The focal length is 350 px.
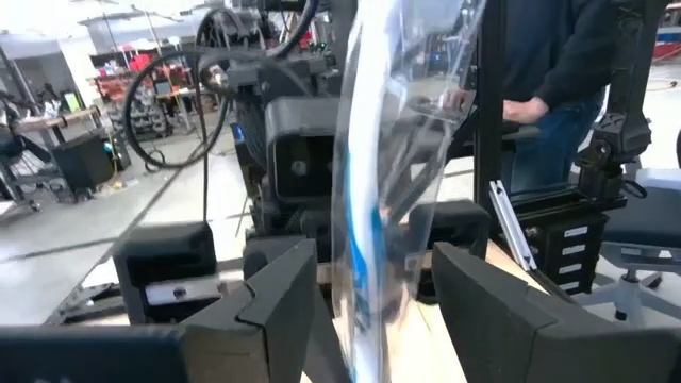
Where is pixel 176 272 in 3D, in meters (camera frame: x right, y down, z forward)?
(-0.083, 0.038, 0.171)

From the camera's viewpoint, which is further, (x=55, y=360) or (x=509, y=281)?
(x=509, y=281)

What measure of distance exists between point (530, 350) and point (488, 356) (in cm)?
1.6

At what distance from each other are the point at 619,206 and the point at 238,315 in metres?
0.79

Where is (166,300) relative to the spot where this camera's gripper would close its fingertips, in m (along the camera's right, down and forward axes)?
(-0.096, 0.031, 0.056)

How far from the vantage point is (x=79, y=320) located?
541 mm

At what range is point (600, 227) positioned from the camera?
0.65 metres

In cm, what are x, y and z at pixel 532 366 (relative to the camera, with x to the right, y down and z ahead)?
(3.3, 3.0, 5.9)

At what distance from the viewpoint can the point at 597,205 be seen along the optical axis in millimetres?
639

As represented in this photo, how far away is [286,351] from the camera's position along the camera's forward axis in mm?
74

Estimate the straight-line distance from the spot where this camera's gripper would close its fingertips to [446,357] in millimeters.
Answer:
429

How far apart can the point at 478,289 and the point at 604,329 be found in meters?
0.03

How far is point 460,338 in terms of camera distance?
87mm

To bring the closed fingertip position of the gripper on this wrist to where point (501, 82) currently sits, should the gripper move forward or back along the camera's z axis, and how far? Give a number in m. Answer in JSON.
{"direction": "forward", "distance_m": 0.389}

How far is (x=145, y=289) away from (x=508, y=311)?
0.527 ft

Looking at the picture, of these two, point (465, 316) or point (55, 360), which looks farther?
point (465, 316)

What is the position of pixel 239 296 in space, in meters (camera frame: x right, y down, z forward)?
(-0.021, 0.020, 0.069)

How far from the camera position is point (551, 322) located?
5.9cm

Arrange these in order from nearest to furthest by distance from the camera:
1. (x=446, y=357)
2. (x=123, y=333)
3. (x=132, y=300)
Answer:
1. (x=123, y=333)
2. (x=132, y=300)
3. (x=446, y=357)

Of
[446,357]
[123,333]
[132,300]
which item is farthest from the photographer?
[446,357]

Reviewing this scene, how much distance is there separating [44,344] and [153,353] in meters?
0.01

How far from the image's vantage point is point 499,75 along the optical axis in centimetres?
49.2

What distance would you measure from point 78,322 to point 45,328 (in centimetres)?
66.5

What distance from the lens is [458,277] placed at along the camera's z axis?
8.7cm

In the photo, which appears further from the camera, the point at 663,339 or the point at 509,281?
the point at 509,281

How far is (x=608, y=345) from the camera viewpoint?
4.4 cm

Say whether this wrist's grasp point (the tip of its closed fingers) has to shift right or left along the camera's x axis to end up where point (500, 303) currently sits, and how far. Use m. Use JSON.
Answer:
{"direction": "right", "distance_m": 0.021}
